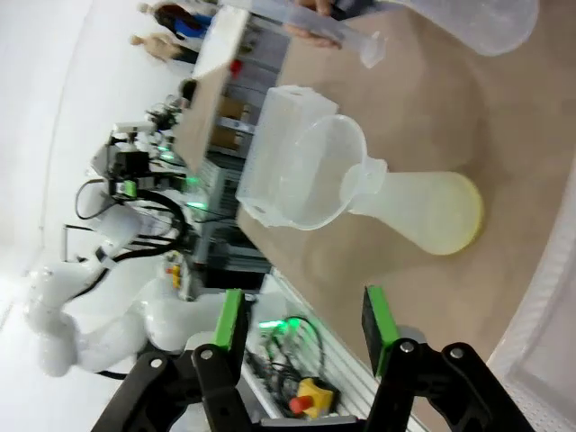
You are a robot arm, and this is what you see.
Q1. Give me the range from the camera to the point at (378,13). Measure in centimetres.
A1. The point at (378,13) sits about 54.3 centimetres away.

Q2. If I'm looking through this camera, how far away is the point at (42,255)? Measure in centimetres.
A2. 352.4 centimetres, roughly.

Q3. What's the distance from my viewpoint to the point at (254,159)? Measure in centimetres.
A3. That's 79.3 centimetres.

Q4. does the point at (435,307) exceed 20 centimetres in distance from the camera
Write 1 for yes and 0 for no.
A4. 1

